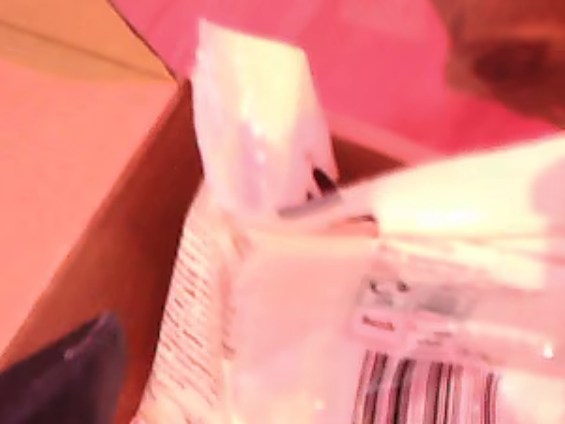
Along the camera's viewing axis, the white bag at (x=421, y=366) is 163 mm out.
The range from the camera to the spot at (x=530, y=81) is 253 mm.
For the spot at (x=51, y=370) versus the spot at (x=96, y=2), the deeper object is the spot at (x=96, y=2).
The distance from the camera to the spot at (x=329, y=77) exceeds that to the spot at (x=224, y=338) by 103 mm.
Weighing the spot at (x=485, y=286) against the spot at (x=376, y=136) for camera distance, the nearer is the spot at (x=485, y=286).
